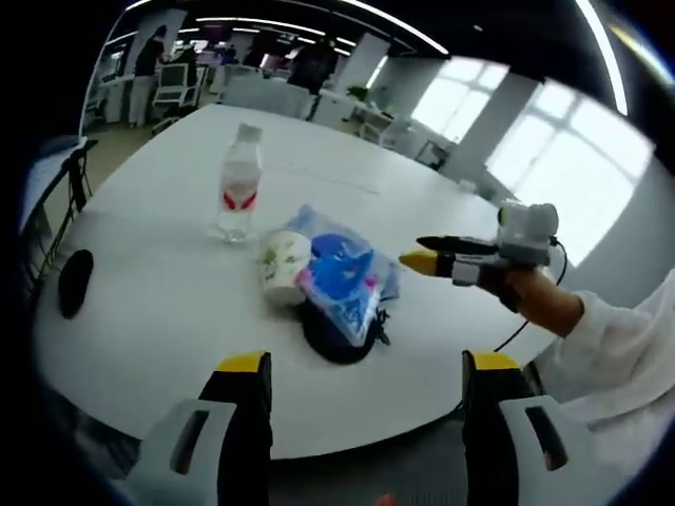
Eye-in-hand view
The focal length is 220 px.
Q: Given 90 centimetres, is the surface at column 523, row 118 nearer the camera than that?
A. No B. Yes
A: A
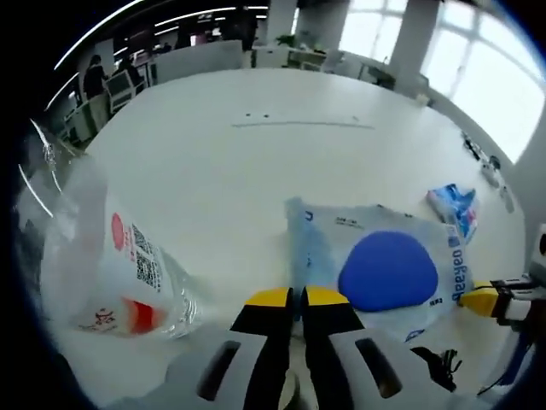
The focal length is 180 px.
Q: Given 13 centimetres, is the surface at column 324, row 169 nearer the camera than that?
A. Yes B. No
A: B
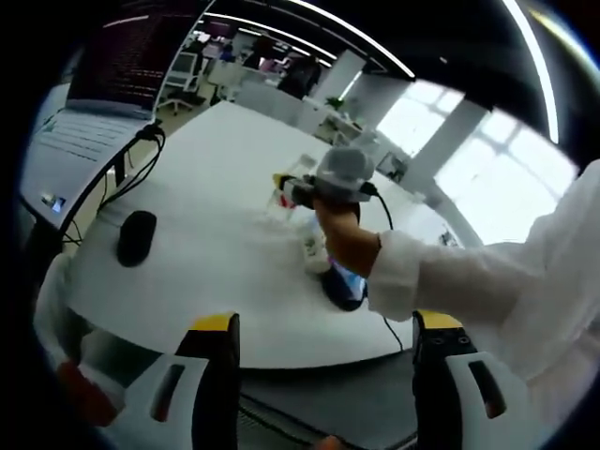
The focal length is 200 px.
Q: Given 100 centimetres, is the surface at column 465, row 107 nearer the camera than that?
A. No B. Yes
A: A
